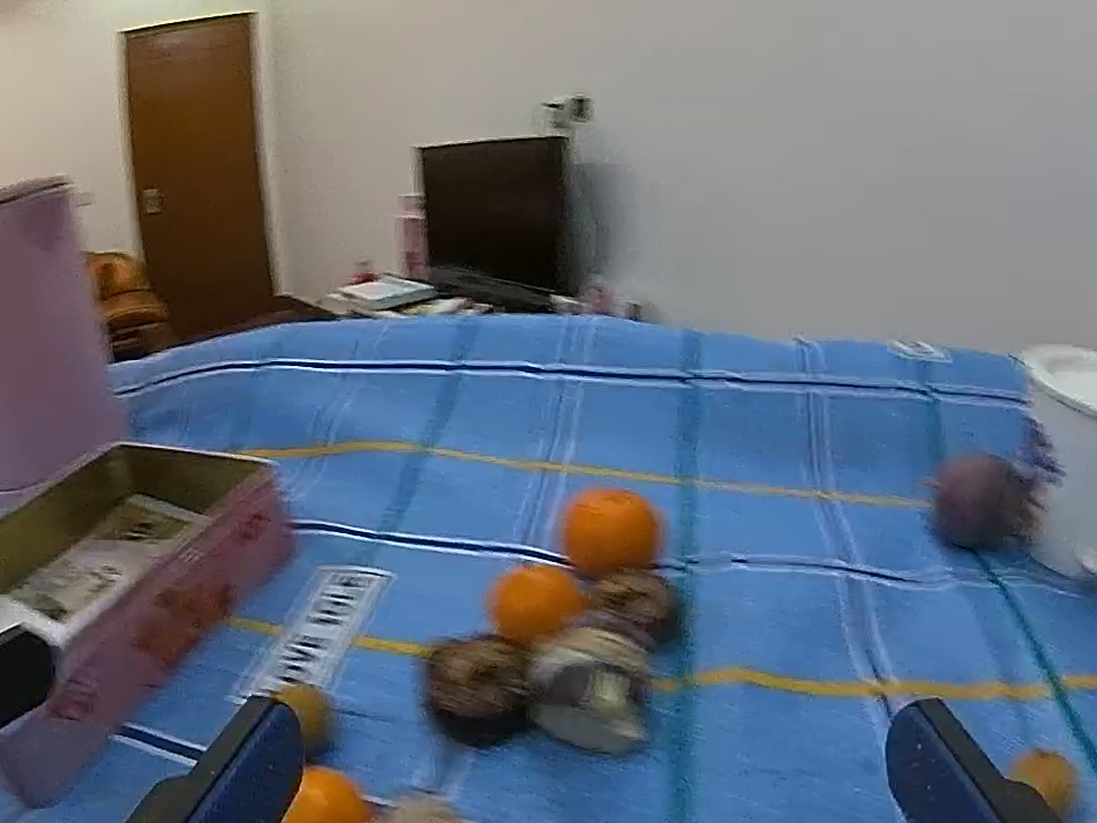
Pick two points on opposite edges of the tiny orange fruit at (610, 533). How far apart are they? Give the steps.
Physical size ≈ 4.4 cm
Edges: (562, 533), (661, 533)
Apparent size = 661 - 562 = 99 px
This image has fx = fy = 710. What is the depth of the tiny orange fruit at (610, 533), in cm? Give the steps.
Distance = focal length · physical size / apparent size = 710 · 4.4 / 99 = 31.6 cm
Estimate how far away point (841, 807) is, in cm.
19.6
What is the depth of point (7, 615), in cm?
27.9
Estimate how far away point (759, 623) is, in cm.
28.0
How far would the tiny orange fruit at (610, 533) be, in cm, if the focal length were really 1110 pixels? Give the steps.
Distance = focal length · physical size / apparent size = 1110 · 4.4 / 99 = 49.3 cm
